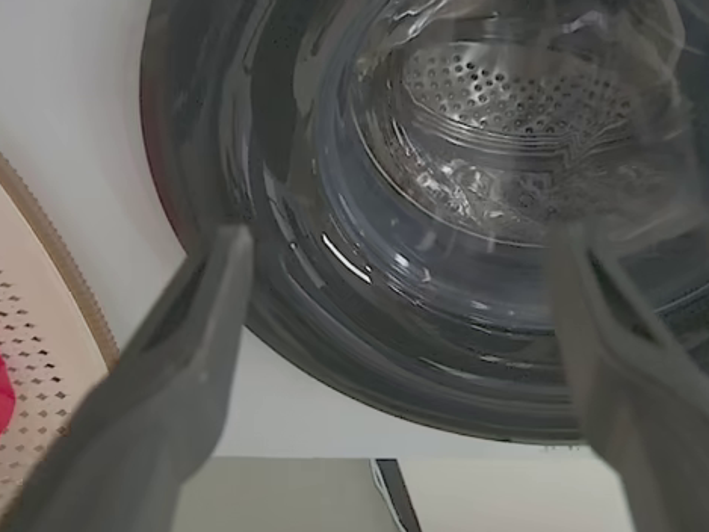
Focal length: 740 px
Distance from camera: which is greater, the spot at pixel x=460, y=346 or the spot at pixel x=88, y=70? the spot at pixel x=460, y=346
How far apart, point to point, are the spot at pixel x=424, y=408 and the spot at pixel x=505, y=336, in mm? approximately 92 mm
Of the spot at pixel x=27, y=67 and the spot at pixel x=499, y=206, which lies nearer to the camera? the spot at pixel x=27, y=67
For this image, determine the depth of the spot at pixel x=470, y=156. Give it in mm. approximately 546 mm
